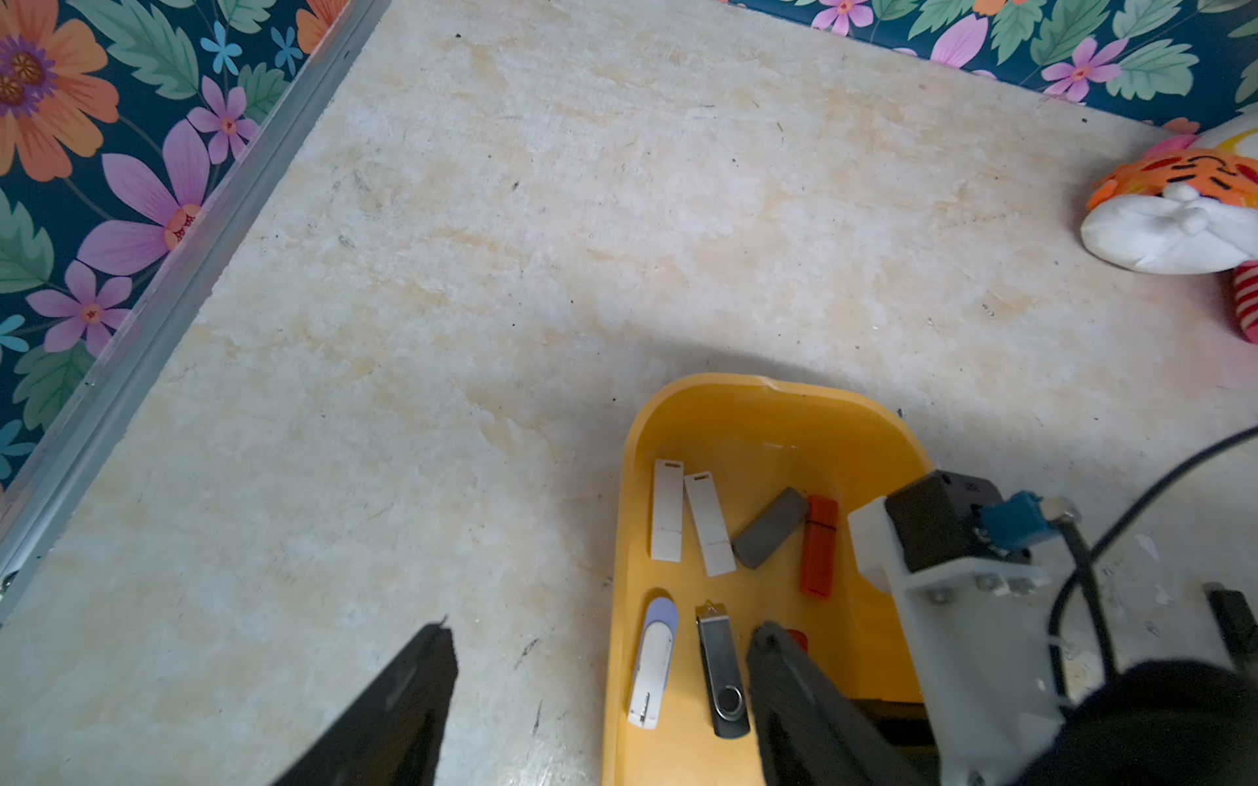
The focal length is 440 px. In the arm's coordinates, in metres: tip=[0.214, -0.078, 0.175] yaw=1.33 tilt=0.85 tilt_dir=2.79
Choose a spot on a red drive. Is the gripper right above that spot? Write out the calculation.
Red drive: pixel (823, 509)
Where the gripper would land: (576, 604)
Error right in the image ≈ 0.150 m
Error up in the image ≈ 0.048 m
Image right, in the arm's axes = (cos(yaw), sin(yaw)) = (cos(1.33), sin(1.33)) = (0.238, 0.971)
Image up, in the arm's axes = (-sin(yaw), cos(yaw)) = (-0.971, 0.238)
Move = error right × image right + error up × image up = 0.150 × (0.238, 0.971) + 0.048 × (-0.971, 0.238) = (-0.011, 0.157) m
Target = tip + move = (0.214, -0.078) + (-0.011, 0.157) = (0.203, 0.079) m
Distance to move = √((-0.011)² + 0.157²) = 0.157 m
Lined up (within 0.02 m)? 0.157 ≥ 0.02, so no
